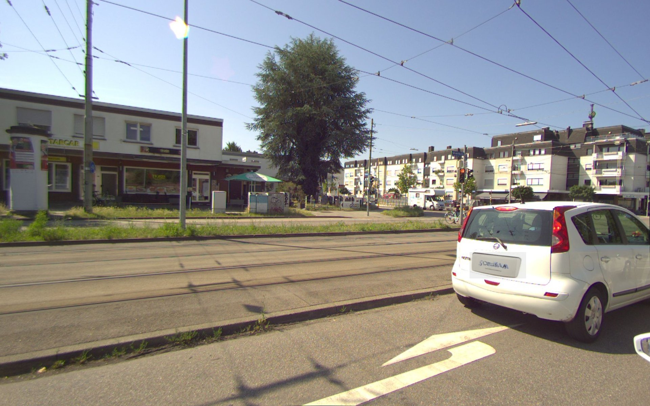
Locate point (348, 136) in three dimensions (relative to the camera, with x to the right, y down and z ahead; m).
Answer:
(2.20, -6.88, 34.49)

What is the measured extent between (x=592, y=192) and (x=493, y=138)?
2136cm

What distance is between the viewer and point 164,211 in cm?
1953

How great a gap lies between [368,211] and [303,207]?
6690 mm

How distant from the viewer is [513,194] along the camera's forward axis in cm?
6205

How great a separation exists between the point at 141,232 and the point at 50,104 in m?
18.9

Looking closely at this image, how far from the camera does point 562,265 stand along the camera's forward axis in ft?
11.9

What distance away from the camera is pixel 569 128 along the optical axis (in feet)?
213

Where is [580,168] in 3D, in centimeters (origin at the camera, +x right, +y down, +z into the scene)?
(4759, -667, 6263)

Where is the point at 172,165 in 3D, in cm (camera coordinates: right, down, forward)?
(-1271, -315, 2726)

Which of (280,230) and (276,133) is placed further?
(276,133)

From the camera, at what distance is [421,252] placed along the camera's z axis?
29.7ft

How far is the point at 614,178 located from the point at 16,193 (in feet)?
249

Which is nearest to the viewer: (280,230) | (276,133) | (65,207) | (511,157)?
(280,230)

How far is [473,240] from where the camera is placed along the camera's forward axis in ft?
14.5

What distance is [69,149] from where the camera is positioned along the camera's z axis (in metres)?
22.2

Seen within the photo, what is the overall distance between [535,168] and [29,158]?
2852 inches

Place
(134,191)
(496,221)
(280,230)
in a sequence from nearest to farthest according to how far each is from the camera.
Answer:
(496,221) → (280,230) → (134,191)

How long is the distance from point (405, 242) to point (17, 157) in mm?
18071

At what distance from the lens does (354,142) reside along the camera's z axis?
116ft

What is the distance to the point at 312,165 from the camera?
126ft

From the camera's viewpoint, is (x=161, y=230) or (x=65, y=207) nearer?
(x=161, y=230)

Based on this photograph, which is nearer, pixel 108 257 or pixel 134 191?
pixel 108 257
